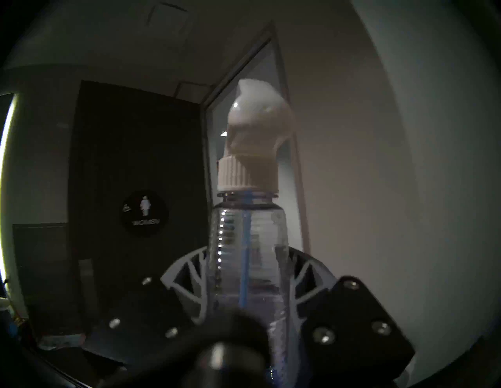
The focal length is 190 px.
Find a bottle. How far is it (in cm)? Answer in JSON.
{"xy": [249, 266], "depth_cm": 8.9}
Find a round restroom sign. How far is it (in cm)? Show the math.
Position in the image: (143, 212)
Opposite edges: (127, 197), (159, 229)
Apparent size = sqrt((159 - 127)^2 + (229 - 197)^2) = 45 px
True size: about 28.5 cm
Distance from the camera = focal length * true size / apparent size = 190 * 28.5 / 45 = 120.3 cm
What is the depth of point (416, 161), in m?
0.27
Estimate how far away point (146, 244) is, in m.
1.14
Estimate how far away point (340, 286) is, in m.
0.07
